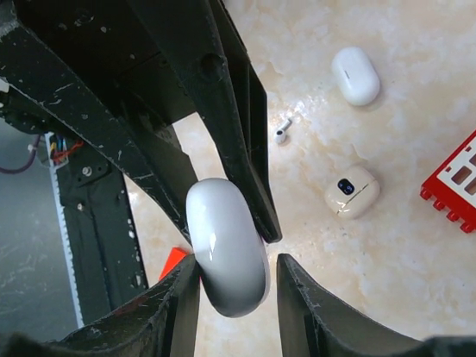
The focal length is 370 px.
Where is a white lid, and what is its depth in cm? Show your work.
Location: (227, 247)
Edge pixels: (205, 178), (250, 312)
Size in the image = √((250 − 205)² + (312 − 178)²) = 141 px
True size ≈ 5.1 cm
Distance = focal length × true size ÷ size in the image = 370 × 5.1 ÷ 141 = 13.4 cm
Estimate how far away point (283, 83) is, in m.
0.451
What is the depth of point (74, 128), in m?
0.135
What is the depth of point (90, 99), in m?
0.128
